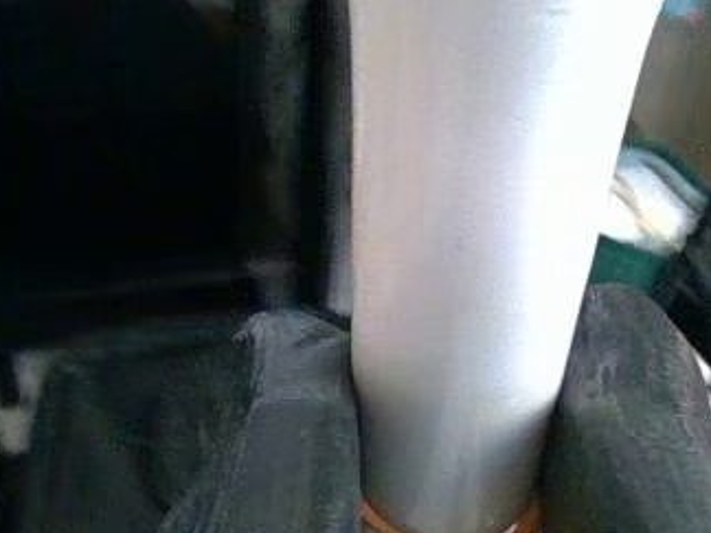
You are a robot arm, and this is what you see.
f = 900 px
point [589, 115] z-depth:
6 centimeters.
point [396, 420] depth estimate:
8 centimeters.
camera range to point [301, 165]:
102 centimeters.
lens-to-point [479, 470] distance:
8 centimeters.
